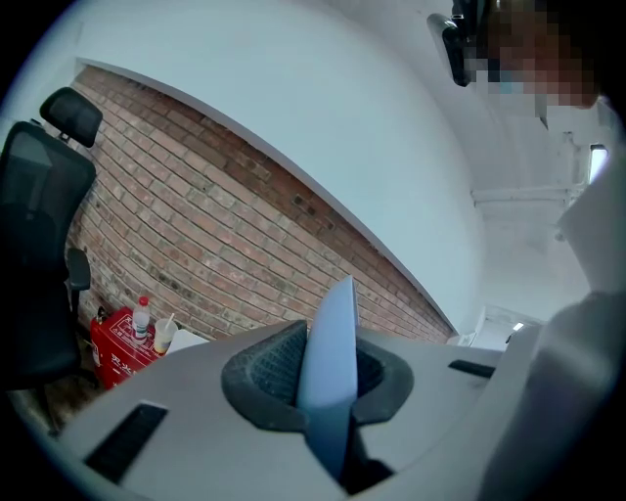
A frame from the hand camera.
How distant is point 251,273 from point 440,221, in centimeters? 121.5cm.
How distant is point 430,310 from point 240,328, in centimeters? 171.5cm.
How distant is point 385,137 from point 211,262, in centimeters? 99.8cm.
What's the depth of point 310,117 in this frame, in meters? 0.464m.
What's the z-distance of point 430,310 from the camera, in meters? 1.238m.
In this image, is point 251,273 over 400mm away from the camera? Yes.
